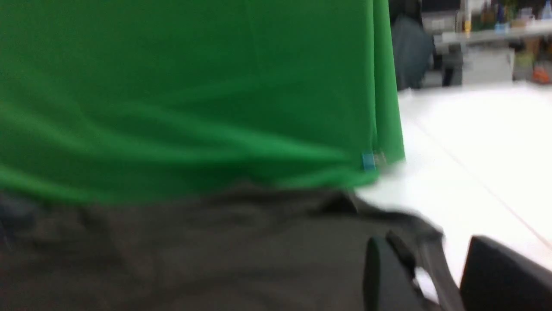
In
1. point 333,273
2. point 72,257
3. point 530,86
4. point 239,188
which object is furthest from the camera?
point 530,86

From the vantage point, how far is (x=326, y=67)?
2.046ft

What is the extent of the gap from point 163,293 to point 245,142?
297mm

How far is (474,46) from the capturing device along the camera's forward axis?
2997mm

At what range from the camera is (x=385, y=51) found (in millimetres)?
618

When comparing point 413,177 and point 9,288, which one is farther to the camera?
point 413,177

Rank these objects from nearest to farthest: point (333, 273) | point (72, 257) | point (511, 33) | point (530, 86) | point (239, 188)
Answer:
point (333, 273), point (72, 257), point (239, 188), point (530, 86), point (511, 33)

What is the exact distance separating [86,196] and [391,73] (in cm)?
59.5

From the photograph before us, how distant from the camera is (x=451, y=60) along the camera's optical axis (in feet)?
10.125

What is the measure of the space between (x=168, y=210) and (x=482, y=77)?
3043 mm

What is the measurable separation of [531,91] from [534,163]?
0.666 m

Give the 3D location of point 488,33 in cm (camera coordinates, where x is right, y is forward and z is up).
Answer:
(152.9, 293.8, 96.2)

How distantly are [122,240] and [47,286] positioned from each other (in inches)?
4.36

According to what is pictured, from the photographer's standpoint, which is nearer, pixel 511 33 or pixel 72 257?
pixel 72 257

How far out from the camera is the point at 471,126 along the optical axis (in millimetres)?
957

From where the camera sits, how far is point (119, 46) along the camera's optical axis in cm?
63.7

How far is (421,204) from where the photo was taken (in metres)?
0.607

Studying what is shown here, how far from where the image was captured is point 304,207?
0.622 meters

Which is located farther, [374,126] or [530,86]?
[530,86]

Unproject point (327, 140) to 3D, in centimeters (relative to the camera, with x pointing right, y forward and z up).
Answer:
(7.4, 67.7, 3.8)

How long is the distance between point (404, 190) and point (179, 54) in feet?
1.428

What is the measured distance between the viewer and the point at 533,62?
115.69 inches

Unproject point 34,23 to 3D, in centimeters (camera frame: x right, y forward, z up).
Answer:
(-40.5, 63.5, 22.5)
